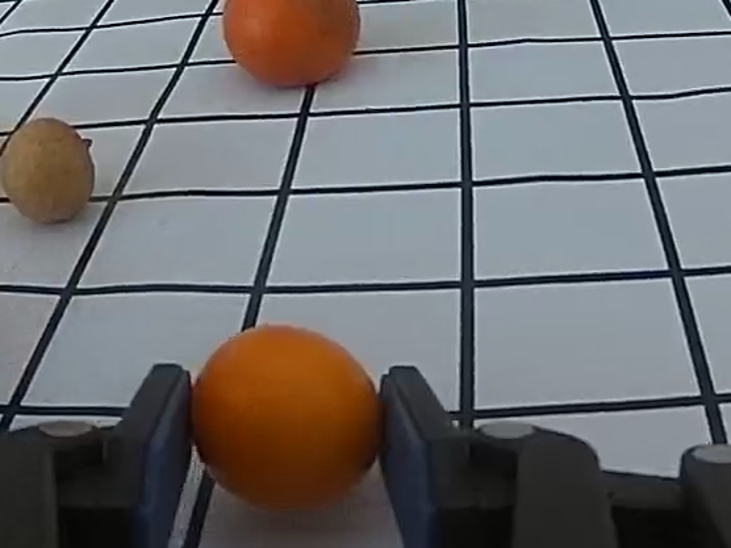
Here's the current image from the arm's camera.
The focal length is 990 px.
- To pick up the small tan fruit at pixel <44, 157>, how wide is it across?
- Probably around 0.024 m.
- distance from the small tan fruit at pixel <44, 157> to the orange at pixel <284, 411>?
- Straight line: 0.134 m.
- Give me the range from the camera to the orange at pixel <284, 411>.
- Maybe 0.131 m.
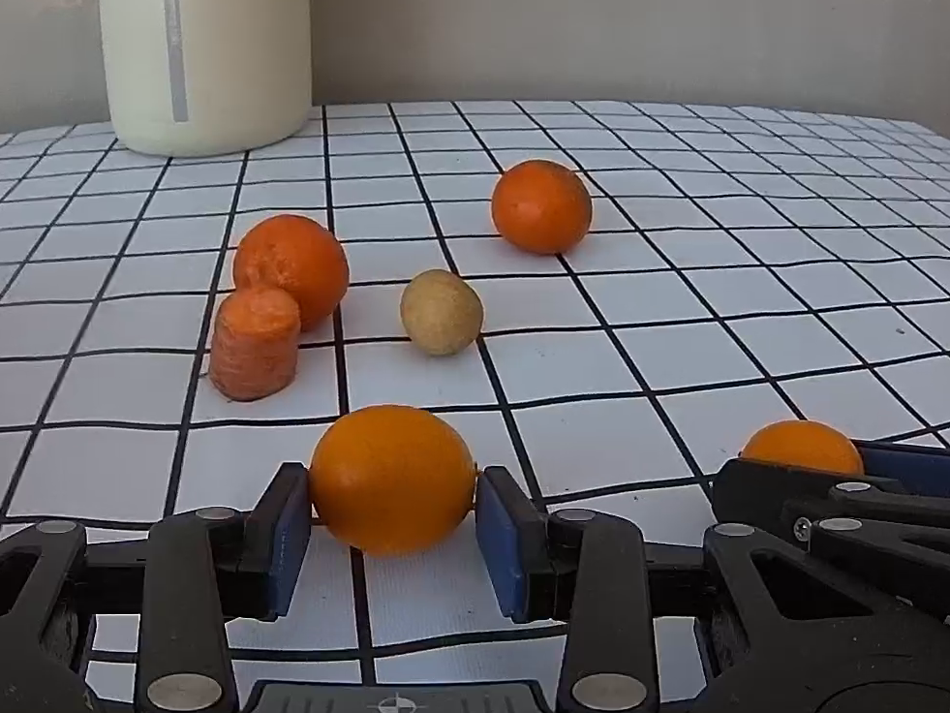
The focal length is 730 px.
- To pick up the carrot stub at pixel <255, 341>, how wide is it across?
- Probably around 0.025 m.
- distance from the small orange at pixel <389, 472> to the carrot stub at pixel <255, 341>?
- Straight line: 0.081 m.
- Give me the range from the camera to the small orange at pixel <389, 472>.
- Maybe 0.137 m.
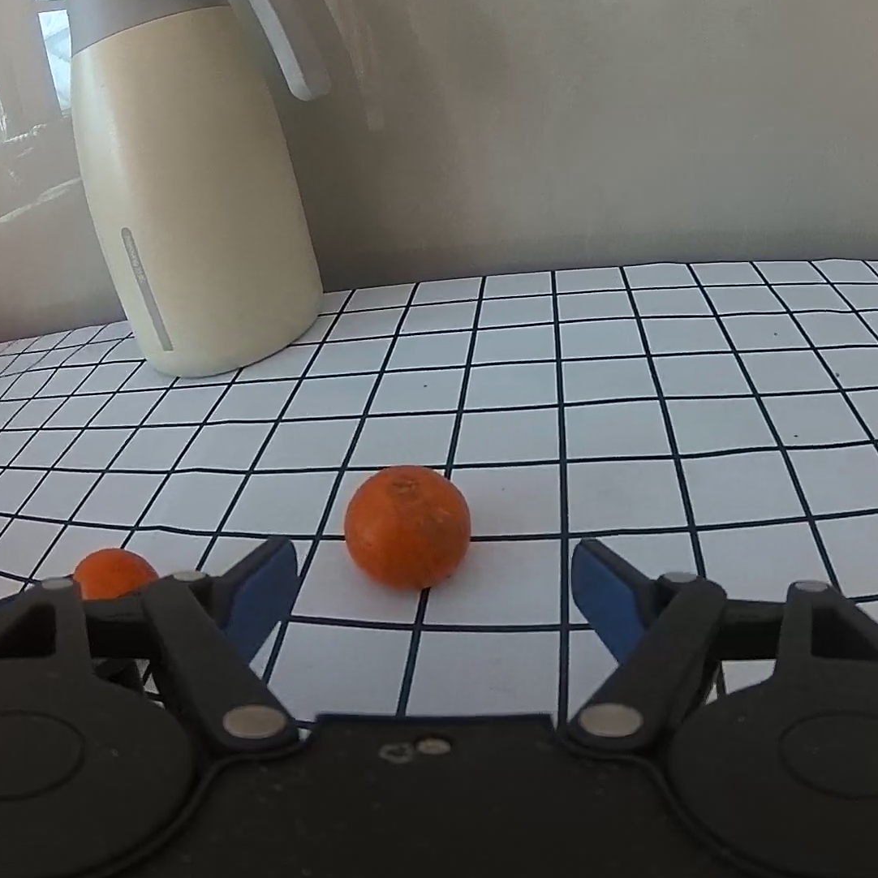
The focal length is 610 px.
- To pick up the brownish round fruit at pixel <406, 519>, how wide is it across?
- Probably around 0.041 m.
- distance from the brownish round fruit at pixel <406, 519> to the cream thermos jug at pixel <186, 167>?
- Straight line: 0.230 m.
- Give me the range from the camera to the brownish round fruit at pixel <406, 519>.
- Maybe 0.184 m.
